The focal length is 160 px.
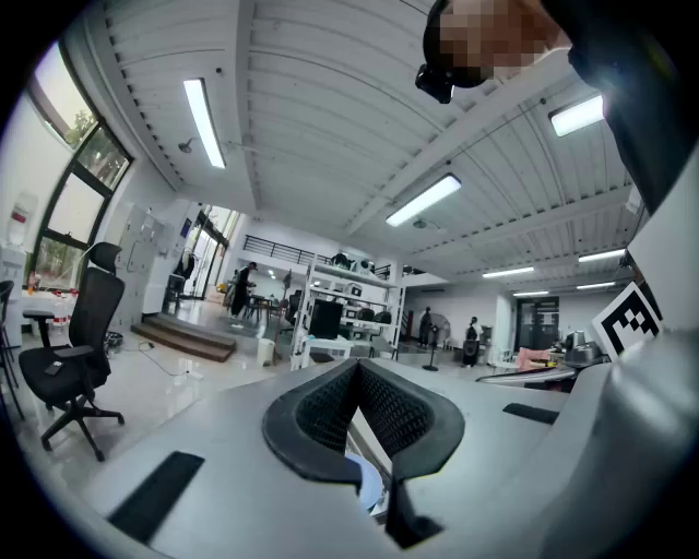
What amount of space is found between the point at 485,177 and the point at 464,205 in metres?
0.585

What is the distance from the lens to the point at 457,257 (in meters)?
3.596

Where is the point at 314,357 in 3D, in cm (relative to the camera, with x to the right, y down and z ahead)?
(-57.0, 112.3, 216.1)

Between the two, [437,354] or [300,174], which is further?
[437,354]

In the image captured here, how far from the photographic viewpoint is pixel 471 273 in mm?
4315

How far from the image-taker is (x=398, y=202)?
2308mm

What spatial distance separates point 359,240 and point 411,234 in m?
1.124

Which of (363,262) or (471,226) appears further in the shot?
(363,262)

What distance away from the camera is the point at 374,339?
2858mm

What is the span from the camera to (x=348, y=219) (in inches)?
123.72

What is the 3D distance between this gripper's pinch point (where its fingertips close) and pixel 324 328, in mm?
1962

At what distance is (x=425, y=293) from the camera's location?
224.87 inches

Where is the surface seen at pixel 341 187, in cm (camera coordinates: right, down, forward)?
(-19.4, -134.2, 225.3)

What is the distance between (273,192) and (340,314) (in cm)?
237.0

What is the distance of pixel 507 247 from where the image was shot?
8.430 feet

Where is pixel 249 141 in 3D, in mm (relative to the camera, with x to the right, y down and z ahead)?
(-1255, -1640, 1439)

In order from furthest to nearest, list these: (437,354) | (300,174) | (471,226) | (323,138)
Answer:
(437,354)
(471,226)
(300,174)
(323,138)

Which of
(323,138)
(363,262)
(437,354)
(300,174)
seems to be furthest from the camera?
(437,354)

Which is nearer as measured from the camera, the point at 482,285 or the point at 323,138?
the point at 323,138

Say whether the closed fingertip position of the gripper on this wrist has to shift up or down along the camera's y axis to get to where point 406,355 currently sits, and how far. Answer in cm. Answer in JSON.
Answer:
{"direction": "down", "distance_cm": 189.9}

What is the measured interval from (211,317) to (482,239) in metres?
5.963

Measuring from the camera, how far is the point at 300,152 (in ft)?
5.488

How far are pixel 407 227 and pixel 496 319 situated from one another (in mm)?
4326

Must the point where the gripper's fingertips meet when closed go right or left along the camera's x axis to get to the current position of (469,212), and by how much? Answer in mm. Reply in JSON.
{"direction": "right", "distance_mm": 1723}

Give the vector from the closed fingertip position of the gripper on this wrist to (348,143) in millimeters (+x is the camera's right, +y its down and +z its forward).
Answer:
(-68, -1520, 1396)

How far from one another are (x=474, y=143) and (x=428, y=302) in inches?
210.98

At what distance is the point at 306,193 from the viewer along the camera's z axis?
2492 mm
